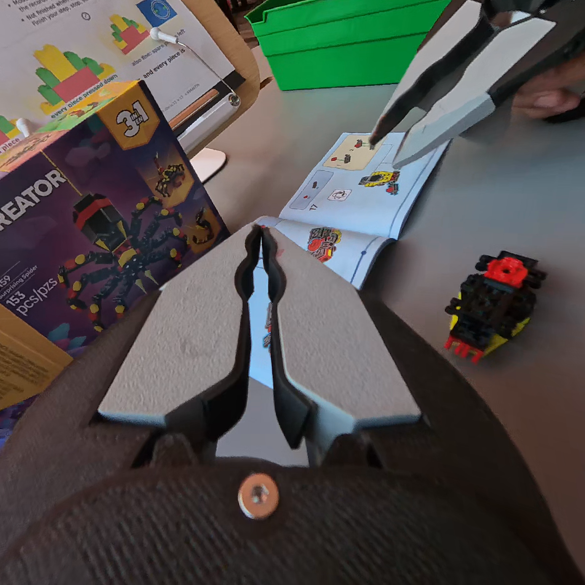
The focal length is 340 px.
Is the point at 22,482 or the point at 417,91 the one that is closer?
the point at 22,482

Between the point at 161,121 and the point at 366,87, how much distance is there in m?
0.29

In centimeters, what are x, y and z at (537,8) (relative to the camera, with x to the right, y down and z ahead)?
(13.1, -15.7, 18.3)

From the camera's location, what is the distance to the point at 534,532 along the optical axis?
2.26 inches

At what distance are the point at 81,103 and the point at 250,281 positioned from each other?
19.3 centimetres

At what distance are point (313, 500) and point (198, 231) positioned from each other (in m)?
0.24

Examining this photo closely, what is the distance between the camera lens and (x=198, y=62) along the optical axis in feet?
0.99

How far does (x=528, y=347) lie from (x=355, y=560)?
0.550 ft

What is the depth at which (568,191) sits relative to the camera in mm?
227

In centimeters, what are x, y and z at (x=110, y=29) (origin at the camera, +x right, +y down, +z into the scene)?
(-15.9, -22.8, 25.5)

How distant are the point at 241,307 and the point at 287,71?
45.7cm

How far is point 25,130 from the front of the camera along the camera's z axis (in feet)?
0.71

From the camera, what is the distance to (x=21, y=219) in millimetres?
161

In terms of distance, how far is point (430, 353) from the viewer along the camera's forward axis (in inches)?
3.24

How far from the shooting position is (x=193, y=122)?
28.8 cm

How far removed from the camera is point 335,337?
8.4 cm

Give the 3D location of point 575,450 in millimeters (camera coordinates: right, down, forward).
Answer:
(109, 60, 154)

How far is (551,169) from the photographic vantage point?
24.1 cm

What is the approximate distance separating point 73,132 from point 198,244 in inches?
4.59
